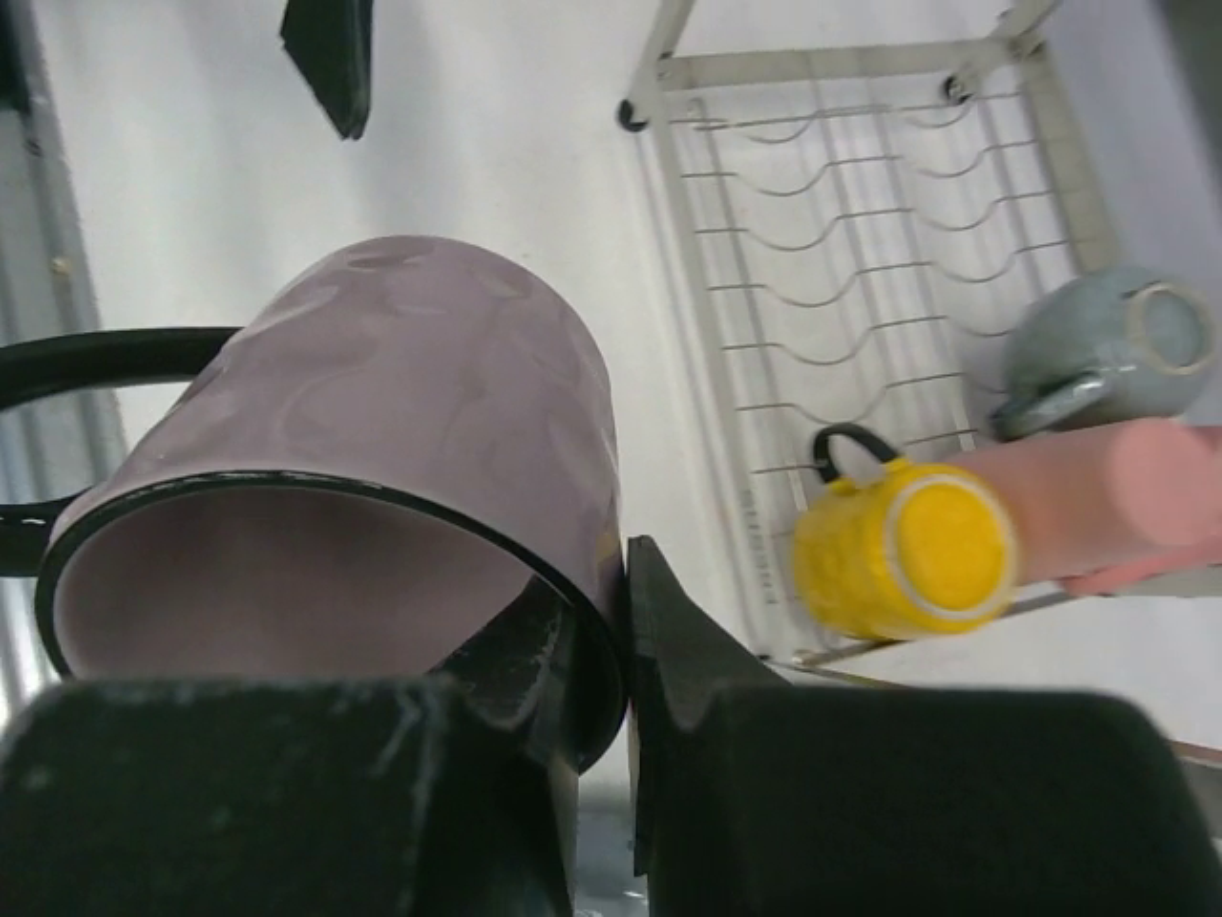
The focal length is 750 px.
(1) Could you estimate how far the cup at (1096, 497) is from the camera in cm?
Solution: 33.4
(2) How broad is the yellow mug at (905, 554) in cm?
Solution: 11.1
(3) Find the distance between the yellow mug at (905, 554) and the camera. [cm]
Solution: 34.4
